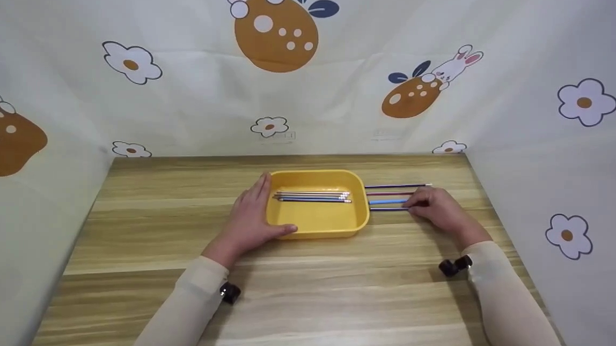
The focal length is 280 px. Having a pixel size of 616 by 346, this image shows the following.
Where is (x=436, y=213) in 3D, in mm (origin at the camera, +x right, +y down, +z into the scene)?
(290, 91, 632)

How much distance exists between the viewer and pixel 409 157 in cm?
82.7

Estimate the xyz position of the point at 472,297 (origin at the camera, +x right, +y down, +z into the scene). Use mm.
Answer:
(341, 257, 583)

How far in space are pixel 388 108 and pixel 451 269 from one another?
36.2 centimetres

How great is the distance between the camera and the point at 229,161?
785 mm

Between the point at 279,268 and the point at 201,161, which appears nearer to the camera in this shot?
the point at 279,268

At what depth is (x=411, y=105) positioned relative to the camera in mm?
629

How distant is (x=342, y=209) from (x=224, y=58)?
16.86 inches

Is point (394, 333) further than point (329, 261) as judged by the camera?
No

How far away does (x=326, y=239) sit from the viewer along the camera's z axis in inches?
25.55

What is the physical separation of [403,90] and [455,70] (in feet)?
0.344

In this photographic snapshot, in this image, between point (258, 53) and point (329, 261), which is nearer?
point (258, 53)

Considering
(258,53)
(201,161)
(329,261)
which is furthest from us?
(201,161)

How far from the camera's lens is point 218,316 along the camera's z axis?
21.78 inches

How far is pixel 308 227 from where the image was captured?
661 mm

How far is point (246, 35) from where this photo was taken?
1.428 feet

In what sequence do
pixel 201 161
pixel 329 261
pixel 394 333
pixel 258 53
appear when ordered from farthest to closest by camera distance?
pixel 201 161
pixel 329 261
pixel 394 333
pixel 258 53

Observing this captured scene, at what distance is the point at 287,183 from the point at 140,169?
1.278 feet

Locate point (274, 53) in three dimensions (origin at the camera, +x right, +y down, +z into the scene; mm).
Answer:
(-54, -195, 454)

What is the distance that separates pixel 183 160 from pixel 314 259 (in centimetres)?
45.0

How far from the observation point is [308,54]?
1.488ft

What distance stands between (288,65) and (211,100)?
0.619 ft

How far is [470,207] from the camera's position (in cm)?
72.7
